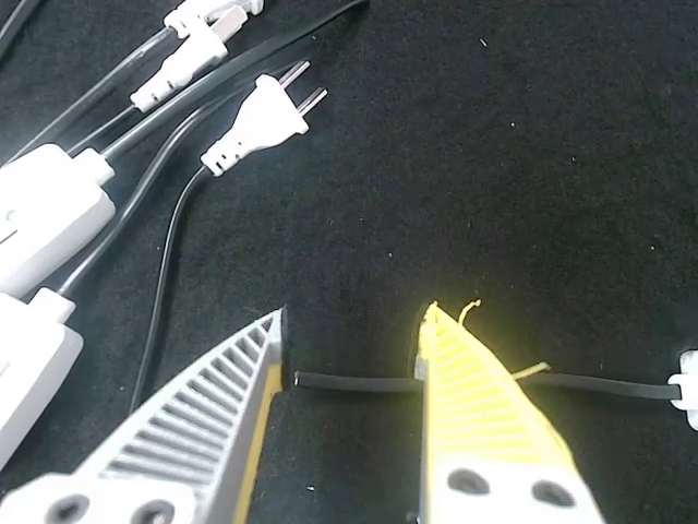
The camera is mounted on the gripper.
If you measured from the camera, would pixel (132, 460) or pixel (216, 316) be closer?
Pixel (132, 460).
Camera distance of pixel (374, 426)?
~165 mm.
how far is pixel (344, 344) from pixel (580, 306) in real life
~90 mm.
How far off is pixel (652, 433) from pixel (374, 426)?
~97 mm.
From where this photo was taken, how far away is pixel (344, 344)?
~172 mm.
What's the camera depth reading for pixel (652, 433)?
~172 mm.
